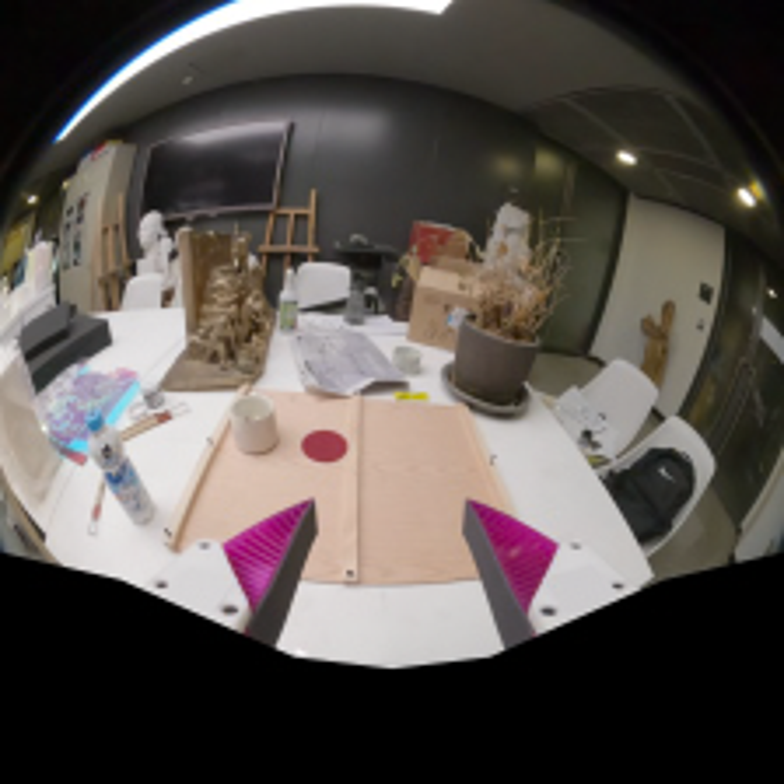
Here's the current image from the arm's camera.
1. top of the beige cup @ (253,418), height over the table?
It reaches 8.1 centimeters.
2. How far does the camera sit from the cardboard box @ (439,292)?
Estimated at 101.5 centimeters.
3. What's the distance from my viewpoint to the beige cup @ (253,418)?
Looks like 57.9 centimeters.
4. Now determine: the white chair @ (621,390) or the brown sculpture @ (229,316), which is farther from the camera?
It's the white chair.
